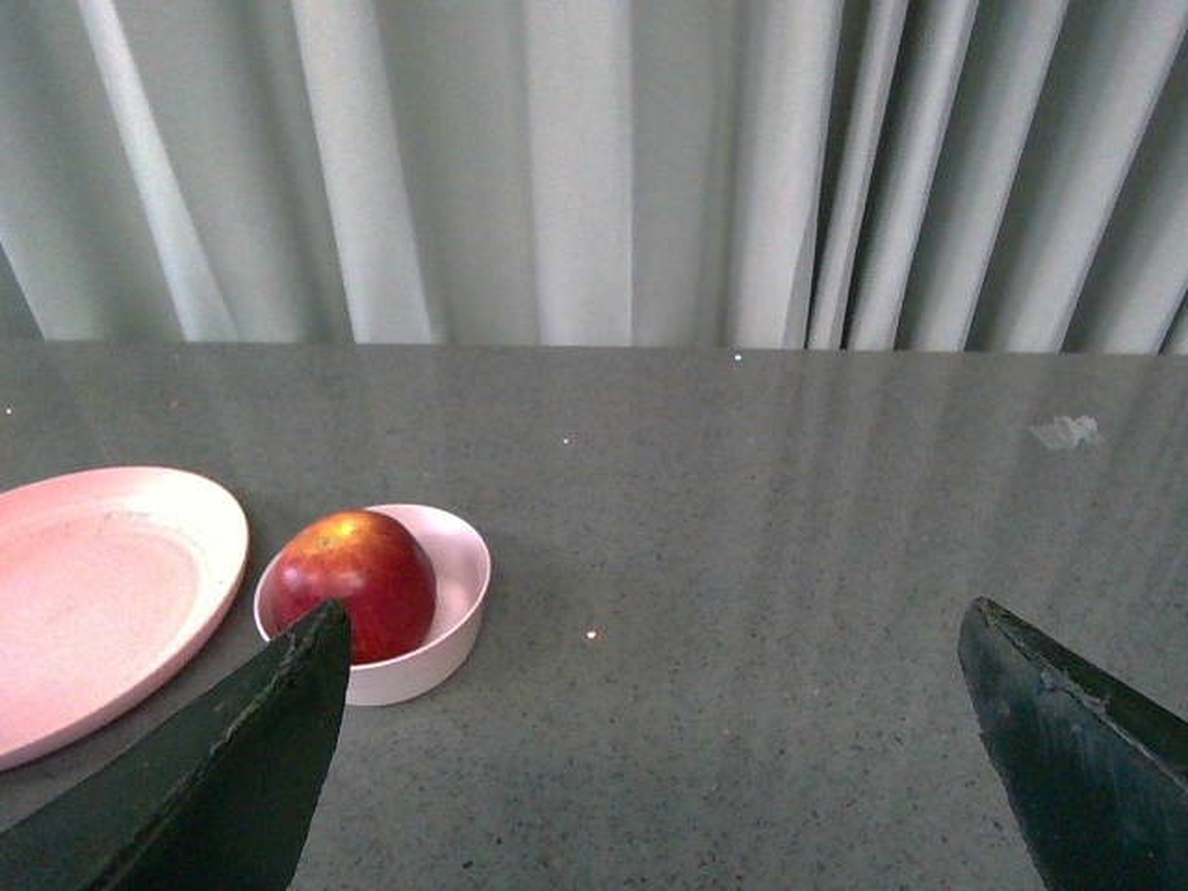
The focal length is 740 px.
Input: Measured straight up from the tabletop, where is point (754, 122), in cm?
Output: 20.7
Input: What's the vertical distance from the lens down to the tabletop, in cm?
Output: 29.9
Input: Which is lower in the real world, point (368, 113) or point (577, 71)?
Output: point (368, 113)
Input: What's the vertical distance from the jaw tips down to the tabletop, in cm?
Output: 22.6
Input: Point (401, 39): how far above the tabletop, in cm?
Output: 26.5
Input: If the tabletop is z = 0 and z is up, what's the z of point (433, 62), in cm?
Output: 24.8
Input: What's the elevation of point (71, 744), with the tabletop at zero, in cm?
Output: 0.0
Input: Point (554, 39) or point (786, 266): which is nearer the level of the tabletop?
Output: point (786, 266)
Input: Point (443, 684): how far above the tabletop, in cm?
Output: 0.0
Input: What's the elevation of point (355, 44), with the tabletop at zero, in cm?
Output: 26.3
